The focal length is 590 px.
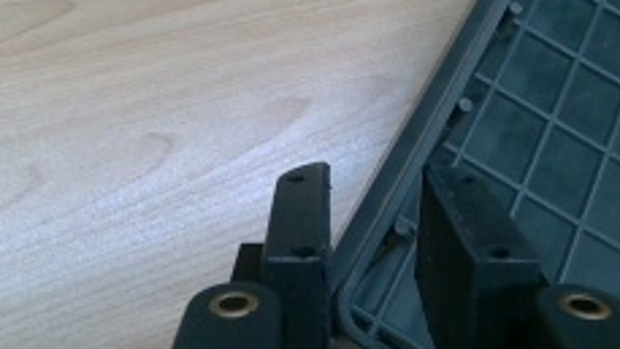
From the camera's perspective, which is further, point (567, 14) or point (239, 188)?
point (567, 14)

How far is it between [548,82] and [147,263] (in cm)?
15.7

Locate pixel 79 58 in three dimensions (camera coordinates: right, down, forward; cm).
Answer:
(-8.1, -4.1, 20.8)

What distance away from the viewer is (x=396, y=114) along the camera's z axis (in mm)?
222

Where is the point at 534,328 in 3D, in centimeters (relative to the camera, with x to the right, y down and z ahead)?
(2.7, 1.9, 7.1)

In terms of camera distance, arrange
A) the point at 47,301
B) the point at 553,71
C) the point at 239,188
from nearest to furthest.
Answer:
the point at 47,301 < the point at 239,188 < the point at 553,71

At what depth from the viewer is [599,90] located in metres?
0.22

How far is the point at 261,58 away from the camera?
0.723 ft

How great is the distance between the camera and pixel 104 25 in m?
0.21

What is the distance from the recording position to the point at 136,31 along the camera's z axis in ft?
0.71

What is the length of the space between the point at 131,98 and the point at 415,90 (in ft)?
0.35

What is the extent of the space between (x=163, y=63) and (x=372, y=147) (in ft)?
0.27

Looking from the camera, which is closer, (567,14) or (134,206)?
(134,206)

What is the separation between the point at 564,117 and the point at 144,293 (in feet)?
0.52

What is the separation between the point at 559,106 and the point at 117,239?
15.7 cm

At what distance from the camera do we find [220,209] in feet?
0.64

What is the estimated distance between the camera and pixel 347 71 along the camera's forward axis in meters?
0.23

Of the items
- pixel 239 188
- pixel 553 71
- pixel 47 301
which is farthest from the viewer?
pixel 553 71

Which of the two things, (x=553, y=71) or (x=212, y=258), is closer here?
(x=212, y=258)

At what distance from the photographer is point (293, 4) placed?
9.18 inches

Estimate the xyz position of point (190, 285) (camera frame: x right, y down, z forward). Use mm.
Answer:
(-37, 35, 184)

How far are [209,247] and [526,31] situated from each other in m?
0.14

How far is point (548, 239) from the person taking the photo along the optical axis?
0.646 feet
